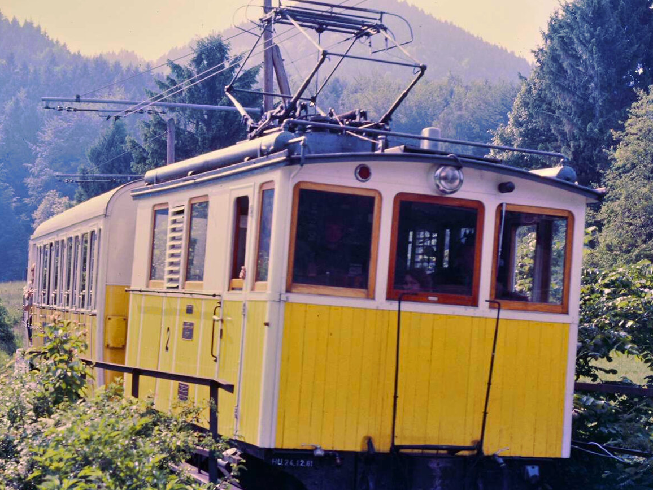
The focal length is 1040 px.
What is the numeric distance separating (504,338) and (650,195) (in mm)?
42147

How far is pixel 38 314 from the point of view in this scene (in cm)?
1921

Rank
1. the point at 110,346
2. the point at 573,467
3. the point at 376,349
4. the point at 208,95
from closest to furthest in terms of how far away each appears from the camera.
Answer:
1. the point at 376,349
2. the point at 573,467
3. the point at 110,346
4. the point at 208,95

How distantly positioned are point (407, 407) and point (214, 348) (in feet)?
6.27

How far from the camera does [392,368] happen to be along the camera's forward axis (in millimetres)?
8033

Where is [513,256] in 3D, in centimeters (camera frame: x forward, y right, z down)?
(855, 154, 10)

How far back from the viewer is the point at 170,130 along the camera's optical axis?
2902cm

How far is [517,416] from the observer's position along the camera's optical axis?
840 cm

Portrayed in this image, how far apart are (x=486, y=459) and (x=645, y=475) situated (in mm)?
1841

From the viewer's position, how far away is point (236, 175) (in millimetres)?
8864

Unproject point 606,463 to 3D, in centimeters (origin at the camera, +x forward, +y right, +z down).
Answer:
(990, 268, 209)

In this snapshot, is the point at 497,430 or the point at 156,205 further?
the point at 156,205

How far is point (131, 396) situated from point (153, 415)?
1.59 metres

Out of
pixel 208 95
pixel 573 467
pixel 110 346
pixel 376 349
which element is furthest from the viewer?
pixel 208 95

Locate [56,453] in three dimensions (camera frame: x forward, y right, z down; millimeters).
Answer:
(5949, -1545, 1194)

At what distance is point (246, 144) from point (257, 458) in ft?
8.86

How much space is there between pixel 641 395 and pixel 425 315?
2400mm

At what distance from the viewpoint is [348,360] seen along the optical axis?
7.94m

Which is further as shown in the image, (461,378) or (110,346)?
(110,346)

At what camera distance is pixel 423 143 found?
959 centimetres

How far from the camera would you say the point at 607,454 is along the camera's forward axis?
961 cm

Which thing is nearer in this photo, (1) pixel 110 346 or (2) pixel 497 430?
(2) pixel 497 430

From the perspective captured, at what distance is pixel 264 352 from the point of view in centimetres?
778
